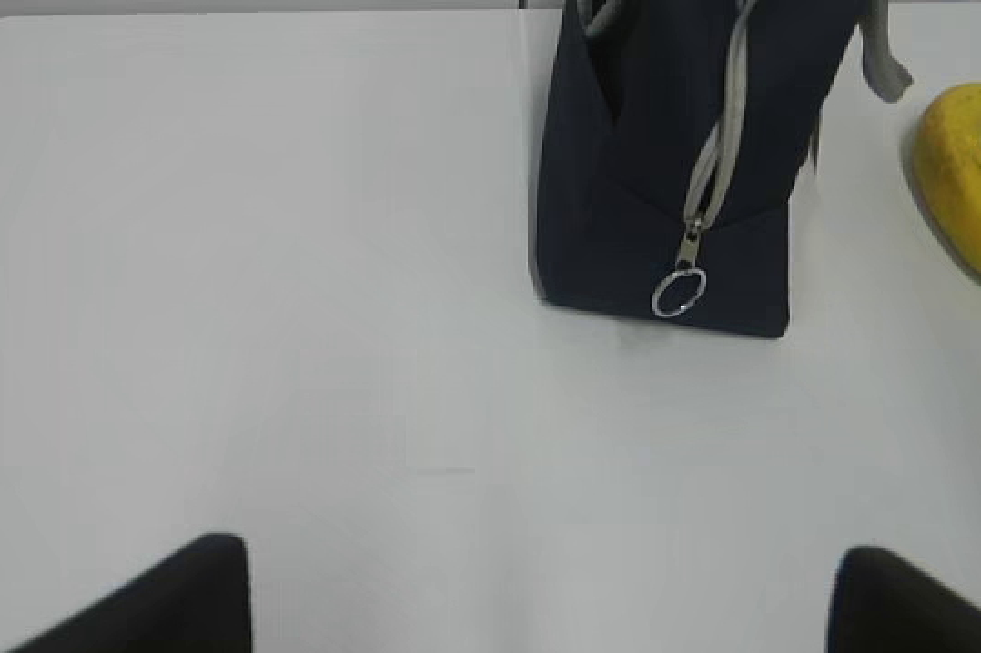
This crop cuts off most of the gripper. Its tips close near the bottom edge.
(1) I want to touch the banana at column 980, row 182. How should I move, in my own frame? (Unit: metres) Digits only. Use signs: + is right and down and forward.
Solution: +0.219, -0.015, +0.364
